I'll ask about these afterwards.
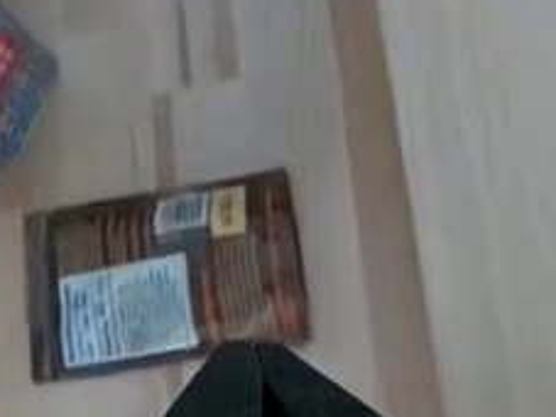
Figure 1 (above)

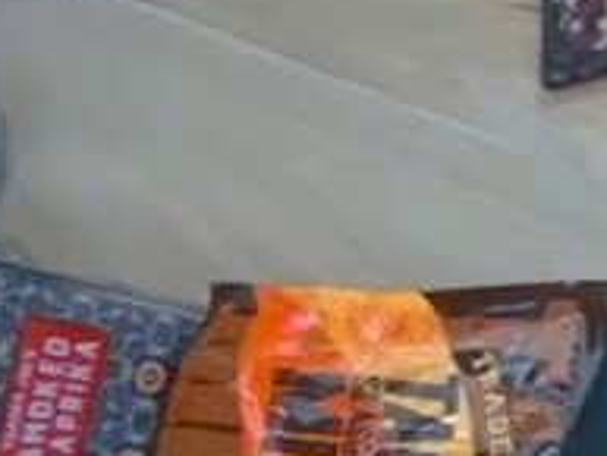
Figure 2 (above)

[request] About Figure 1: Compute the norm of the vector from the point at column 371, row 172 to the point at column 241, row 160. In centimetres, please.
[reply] Just about 5.8cm.
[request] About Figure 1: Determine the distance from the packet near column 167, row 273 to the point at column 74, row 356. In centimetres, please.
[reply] That's roughly 5.7cm.
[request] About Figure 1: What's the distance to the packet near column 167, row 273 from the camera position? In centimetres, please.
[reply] Its depth is about 33.7cm.
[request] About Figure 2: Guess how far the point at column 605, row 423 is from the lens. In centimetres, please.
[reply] That's 15.9cm.
